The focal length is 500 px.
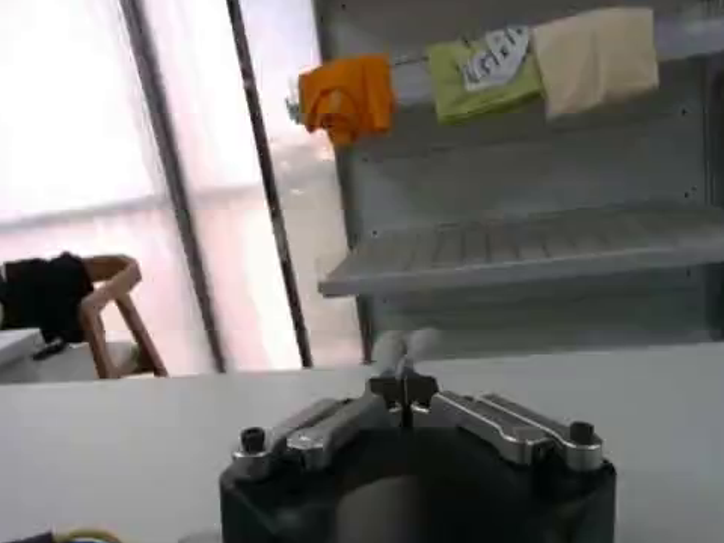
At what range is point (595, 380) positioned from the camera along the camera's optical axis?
0.393 metres

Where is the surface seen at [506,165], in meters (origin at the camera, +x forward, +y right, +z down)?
(1.279, 0.374, -0.274)

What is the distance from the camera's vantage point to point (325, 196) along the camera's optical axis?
5.400ft

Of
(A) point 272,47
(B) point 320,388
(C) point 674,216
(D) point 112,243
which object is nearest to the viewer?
(B) point 320,388

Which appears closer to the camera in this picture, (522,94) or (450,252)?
(522,94)

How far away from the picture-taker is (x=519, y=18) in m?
1.207

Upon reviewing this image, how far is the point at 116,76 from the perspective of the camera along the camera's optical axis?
1.778m

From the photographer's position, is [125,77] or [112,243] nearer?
[125,77]

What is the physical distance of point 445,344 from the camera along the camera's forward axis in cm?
142.1

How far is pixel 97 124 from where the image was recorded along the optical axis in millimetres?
1855

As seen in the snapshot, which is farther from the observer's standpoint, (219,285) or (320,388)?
(219,285)

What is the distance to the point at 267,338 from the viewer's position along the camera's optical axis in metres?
1.880

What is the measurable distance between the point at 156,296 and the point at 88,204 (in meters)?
0.430

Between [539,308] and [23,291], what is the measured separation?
64.63 inches

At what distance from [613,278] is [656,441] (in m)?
1.049

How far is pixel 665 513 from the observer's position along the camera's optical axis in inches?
9.99

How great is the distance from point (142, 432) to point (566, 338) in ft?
3.792

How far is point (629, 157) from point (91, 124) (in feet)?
5.864

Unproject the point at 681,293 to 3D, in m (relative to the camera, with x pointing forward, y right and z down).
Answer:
(1.214, 0.808, 0.055)

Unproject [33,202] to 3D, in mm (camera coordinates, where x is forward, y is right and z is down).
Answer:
(2028, -1290, -269)

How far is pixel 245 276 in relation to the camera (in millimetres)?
1836

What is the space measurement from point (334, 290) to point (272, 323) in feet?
2.797

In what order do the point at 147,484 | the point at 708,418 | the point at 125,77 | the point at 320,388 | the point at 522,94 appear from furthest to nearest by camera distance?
1. the point at 125,77
2. the point at 522,94
3. the point at 320,388
4. the point at 147,484
5. the point at 708,418
